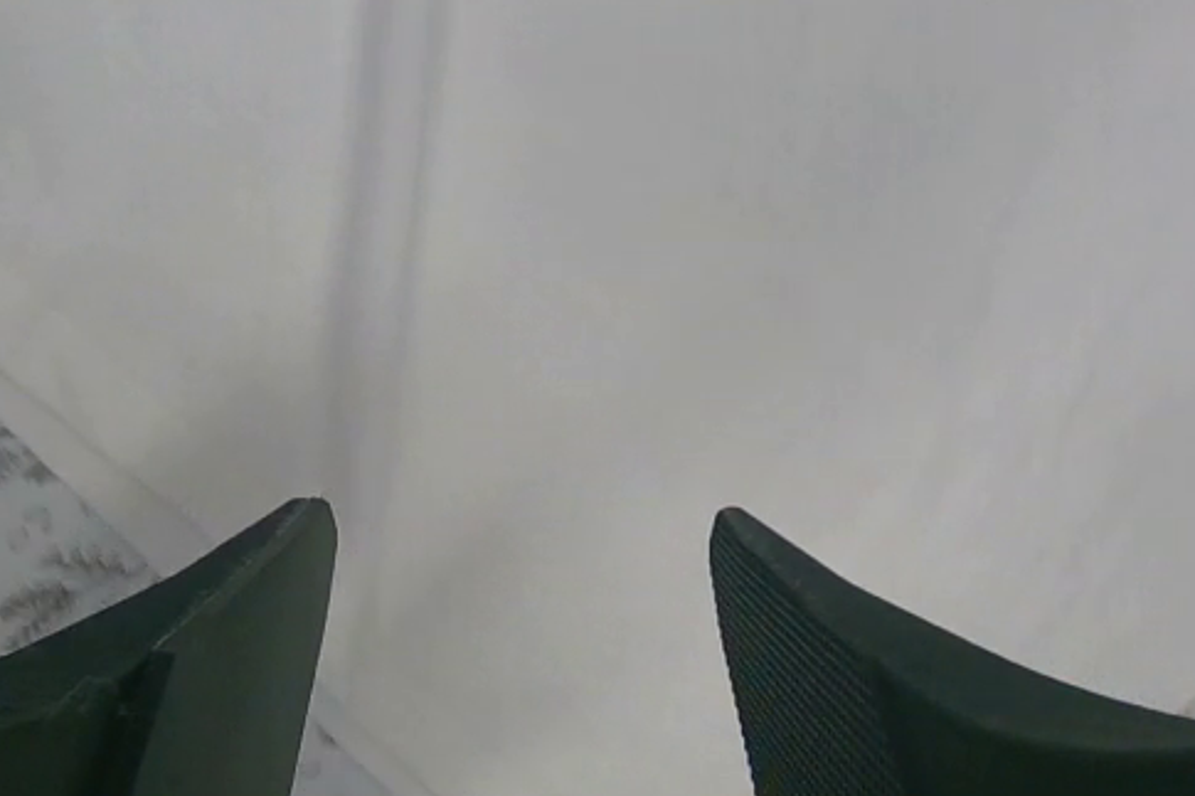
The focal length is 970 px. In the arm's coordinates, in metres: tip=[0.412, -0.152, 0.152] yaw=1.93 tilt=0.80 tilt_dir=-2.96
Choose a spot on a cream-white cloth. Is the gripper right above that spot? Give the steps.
Cream-white cloth: at (538, 188)
Spot straight below the gripper: (435, 428)
Offset right in the image: about 0.030 m
Offset up in the image: about 0.070 m
Image right, in the arm's axes = (cos(yaw), sin(yaw)) = (cos(1.93), sin(1.93)) = (-0.352, 0.936)
Image up, in the arm's axes = (-sin(yaw), cos(yaw)) = (-0.936, -0.352)
Move = offset right * image right + offset up * image up = 0.030 * (-0.352, 0.936) + 0.070 * (-0.936, -0.352) = (-0.076, 0.003) m
Goal = tip + move = (0.412, -0.152) + (-0.076, 0.003) = (0.336, -0.149) m
Length of the move = sqrt((-0.076)^2 + 0.003^2) = 0.076 m
Lined up (within 0.02 m)? 0.076 >= 0.02, so no
